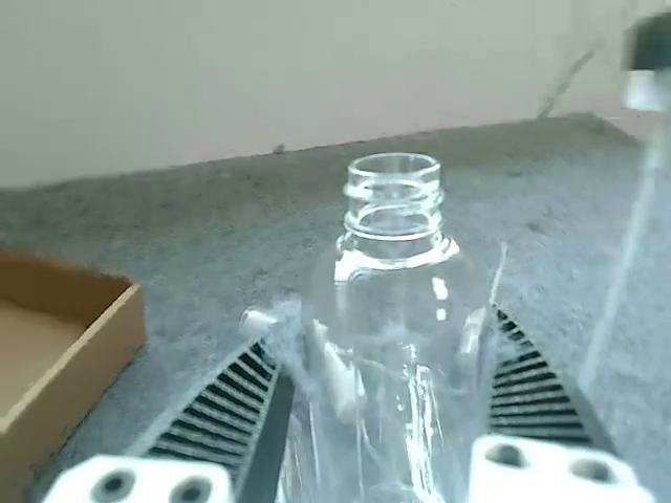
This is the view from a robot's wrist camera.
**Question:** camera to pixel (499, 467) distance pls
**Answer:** 7.5 cm.

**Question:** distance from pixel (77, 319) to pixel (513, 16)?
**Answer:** 53.0 cm.

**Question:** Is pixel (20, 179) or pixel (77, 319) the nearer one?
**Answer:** Pixel (77, 319).

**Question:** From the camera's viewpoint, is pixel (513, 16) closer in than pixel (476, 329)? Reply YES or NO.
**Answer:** NO.

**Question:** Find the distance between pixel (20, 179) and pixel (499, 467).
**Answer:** 44.0 cm.

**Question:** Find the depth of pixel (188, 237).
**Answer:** 37.6 cm.

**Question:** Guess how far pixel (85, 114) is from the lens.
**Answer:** 39.3 cm.

